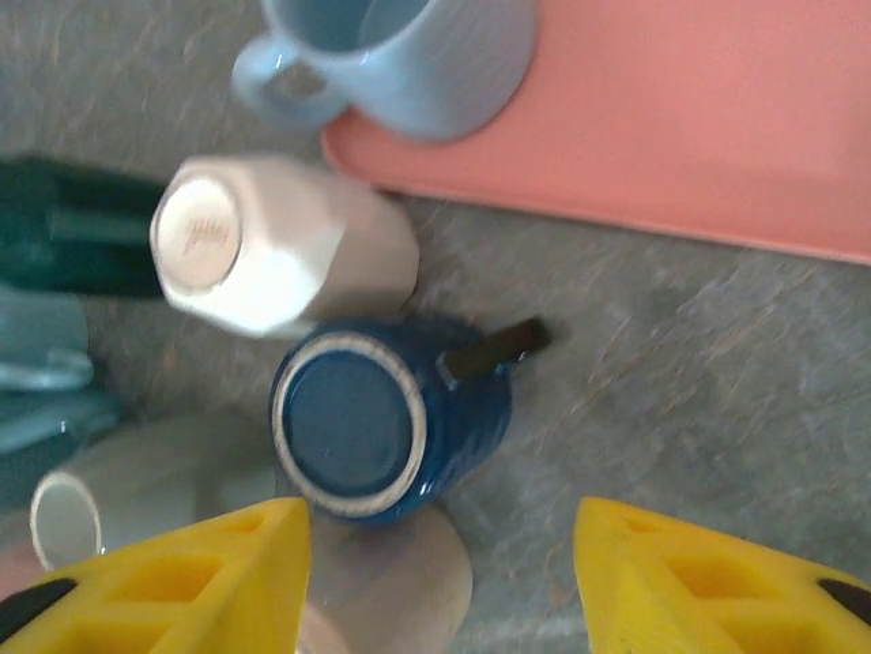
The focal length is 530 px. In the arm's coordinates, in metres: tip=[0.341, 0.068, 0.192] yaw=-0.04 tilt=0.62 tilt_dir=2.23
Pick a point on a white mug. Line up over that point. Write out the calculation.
White mug: at (272, 245)
Spot straight below the gripper: (594, 398)
Gap right in the picture ~ -0.099 m
Gap up in the picture ~ 0.064 m
Picture right, in the arm's axes = (cos(yaw), sin(yaw)) = (cos(-0.04), sin(-0.04)) = (0.999, -0.040)
Picture up, in the arm's axes = (-sin(yaw), cos(yaw)) = (0.040, 0.999)
Move = gap right * picture right + gap up * picture up = -0.099 * (0.999, -0.040) + 0.064 * (0.040, 0.999) = (-0.096, 0.068) m
Goal = tip + move = (0.341, 0.068) + (-0.096, 0.068) = (0.245, 0.136) m
Distance to move = sqrt((-0.096)**2 + 0.068**2) = 0.118 m
Lined up already (within 0.02 m)? 0.118 >= 0.02, so no
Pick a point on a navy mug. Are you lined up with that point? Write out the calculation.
Navy mug: at (361, 423)
Spot straight below the gripper: (594, 398)
Gap right in the picture ~ -0.077 m
Gap up in the picture ~ -0.003 m
Picture right, in the arm's axes = (cos(yaw), sin(yaw)) = (cos(-0.04), sin(-0.04)) = (0.999, -0.040)
Picture up, in the arm's axes = (-sin(yaw), cos(yaw)) = (0.040, 0.999)
Move = gap right * picture right + gap up * picture up = -0.077 * (0.999, -0.040) + (-0.003) * (0.040, 0.999) = (-0.077, 0.000) m
Goal = tip + move = (0.341, 0.068) + (-0.077, 0.000) = (0.264, 0.068) m
Distance to move = sqrt((-0.077)**2 + 0.000**2) = 0.077 m
Lined up (within 0.02 m)? 0.077 >= 0.02, so no
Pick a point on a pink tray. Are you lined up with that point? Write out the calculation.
Pink tray: at (708, 123)
Spot straight below the gripper: (594, 398)
Gap right in the picture ~ 0.049 m
Gap up in the picture ~ 0.124 m
Picture right, in the arm's axes = (cos(yaw), sin(yaw)) = (cos(-0.04), sin(-0.04)) = (0.999, -0.040)
Picture up, in the arm's axes = (-sin(yaw), cos(yaw)) = (0.040, 0.999)
Move = gap right * picture right + gap up * picture up = 0.049 * (0.999, -0.040) + 0.124 * (0.040, 0.999) = (0.054, 0.122) m
Goal = tip + move = (0.341, 0.068) + (0.054, 0.122) = (0.395, 0.190) m
Distance to move = sqrt(0.054**2 + 0.122**2) = 0.133 m
Lined up (within 0.02 m)? 0.133 >= 0.02, so no
